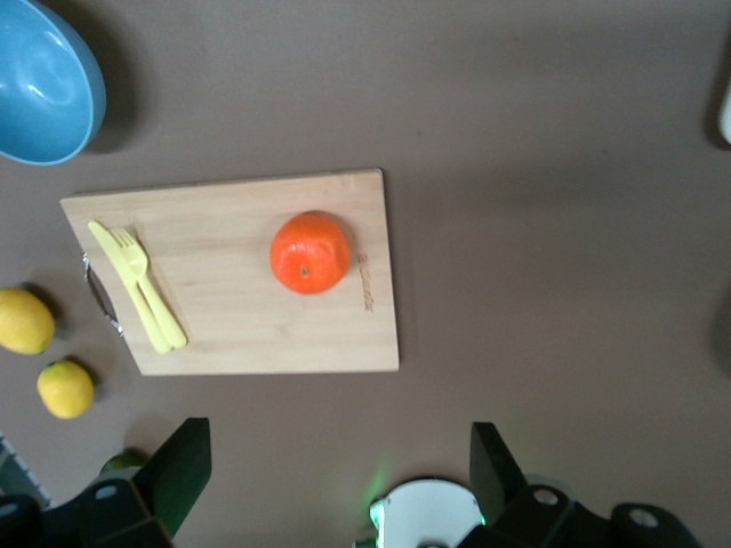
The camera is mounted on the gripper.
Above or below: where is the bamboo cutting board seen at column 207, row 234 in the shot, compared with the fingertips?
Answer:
above
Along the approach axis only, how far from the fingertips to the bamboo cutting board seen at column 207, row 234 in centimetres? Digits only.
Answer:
30.1
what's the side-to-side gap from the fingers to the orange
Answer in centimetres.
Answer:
left 4.1
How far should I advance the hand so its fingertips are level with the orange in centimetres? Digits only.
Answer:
23.5
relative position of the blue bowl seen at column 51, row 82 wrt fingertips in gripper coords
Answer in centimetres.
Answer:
left 27.3, up 21.7, forward 24.7
